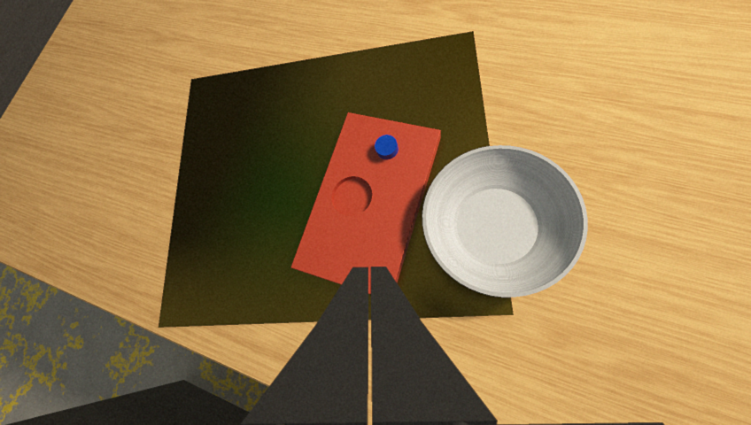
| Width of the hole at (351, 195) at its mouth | 0.041 metres |
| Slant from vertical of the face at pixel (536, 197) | 50 deg |
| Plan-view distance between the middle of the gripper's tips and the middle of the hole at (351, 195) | 0.109 metres |
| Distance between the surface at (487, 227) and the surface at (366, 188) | 0.121 metres |
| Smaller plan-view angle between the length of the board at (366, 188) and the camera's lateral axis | 72 deg |
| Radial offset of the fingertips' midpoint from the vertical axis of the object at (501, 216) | 0.100 metres |
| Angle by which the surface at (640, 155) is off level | 0 deg |
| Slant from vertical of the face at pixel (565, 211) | 41 deg |
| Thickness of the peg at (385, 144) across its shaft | 0.022 metres |
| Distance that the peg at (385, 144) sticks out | 0.010 metres |
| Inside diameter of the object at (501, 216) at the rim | 0.122 metres |
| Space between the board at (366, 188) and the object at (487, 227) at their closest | 0.019 metres |
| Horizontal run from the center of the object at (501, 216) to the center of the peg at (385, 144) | 0.126 metres |
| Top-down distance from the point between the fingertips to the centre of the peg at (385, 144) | 0.142 metres |
